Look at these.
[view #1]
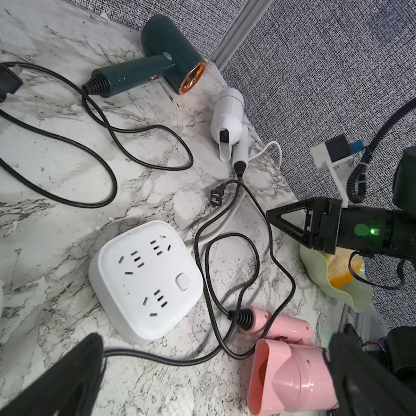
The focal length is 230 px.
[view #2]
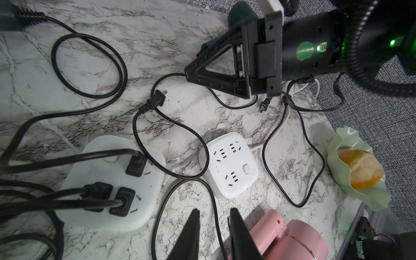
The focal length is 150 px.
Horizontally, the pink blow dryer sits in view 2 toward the right.
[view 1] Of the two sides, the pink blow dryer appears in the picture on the right.
